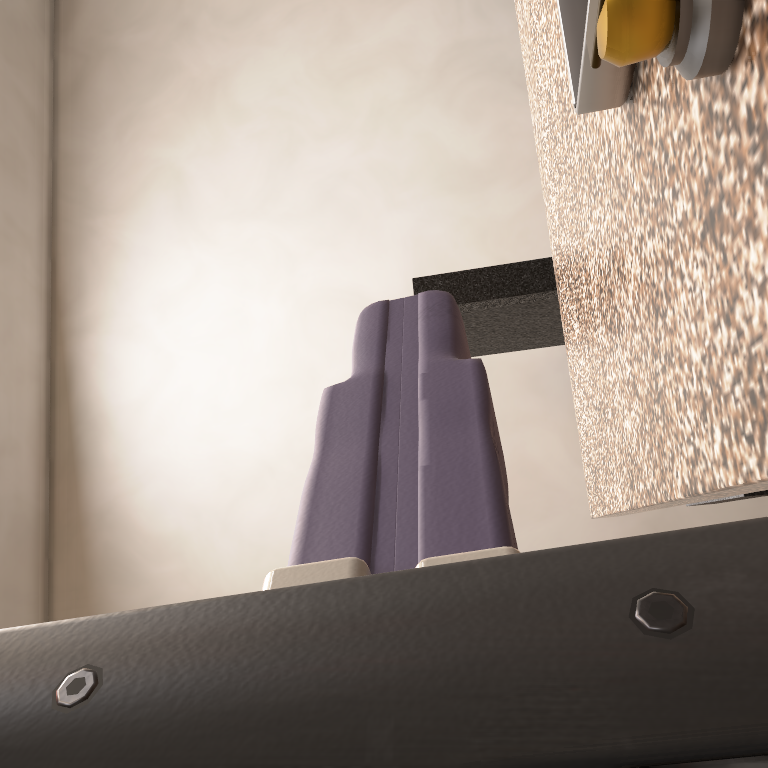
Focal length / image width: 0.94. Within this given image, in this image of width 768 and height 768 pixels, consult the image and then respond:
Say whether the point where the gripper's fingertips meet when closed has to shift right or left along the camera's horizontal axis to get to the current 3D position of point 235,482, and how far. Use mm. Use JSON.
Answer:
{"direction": "left", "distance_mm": 619}

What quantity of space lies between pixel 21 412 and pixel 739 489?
3194mm

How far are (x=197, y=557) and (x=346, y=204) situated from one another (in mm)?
1612

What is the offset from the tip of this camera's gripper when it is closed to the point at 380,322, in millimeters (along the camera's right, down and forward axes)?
(-7, -2, -14)

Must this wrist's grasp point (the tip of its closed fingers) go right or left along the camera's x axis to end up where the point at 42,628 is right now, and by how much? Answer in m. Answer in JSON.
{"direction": "left", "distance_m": 0.040}

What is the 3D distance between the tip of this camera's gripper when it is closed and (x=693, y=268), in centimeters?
22.8

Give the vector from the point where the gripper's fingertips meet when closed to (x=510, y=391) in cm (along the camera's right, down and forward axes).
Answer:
(49.0, 3.9, 271.7)

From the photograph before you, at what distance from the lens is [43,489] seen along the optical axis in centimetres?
313.1

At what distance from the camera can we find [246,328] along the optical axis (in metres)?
3.139

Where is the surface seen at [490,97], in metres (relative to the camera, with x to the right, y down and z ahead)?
(0.457, -1.229, 3.133)

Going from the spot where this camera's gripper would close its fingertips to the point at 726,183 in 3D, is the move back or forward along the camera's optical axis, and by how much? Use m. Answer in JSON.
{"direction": "forward", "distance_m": 0.119}

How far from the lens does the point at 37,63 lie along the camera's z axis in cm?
348.8

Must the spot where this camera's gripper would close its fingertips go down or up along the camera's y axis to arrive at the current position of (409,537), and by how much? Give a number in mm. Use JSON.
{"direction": "down", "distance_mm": 28}

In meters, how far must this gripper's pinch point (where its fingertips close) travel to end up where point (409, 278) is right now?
2.923

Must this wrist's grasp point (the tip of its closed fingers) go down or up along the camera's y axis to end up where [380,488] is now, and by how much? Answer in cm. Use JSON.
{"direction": "down", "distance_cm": 2.4}

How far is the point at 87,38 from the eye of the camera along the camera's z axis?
3.612 meters

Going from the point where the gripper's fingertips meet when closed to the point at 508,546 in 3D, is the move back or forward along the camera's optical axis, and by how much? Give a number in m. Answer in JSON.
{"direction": "back", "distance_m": 0.068}

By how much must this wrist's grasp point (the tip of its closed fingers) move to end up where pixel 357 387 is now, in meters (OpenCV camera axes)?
(-0.011, 0.010, -0.032)

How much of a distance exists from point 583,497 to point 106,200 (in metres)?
2.501

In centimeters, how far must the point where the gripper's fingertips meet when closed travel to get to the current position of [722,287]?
19.3
